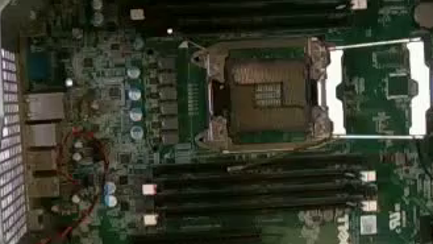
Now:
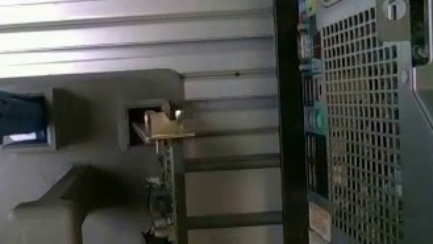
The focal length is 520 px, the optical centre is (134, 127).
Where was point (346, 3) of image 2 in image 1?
out of view
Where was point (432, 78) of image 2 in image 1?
out of view
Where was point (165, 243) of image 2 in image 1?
out of view
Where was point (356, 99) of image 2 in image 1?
hidden
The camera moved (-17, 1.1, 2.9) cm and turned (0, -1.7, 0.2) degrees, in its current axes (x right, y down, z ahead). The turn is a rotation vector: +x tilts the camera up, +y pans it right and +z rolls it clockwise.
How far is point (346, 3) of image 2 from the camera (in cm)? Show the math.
Match in image 1: out of view, so can't triangulate
Depth ≈ 25.3 cm
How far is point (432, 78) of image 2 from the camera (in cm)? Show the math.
Match in image 1: out of view, so can't triangulate
Depth ≈ 19.4 cm
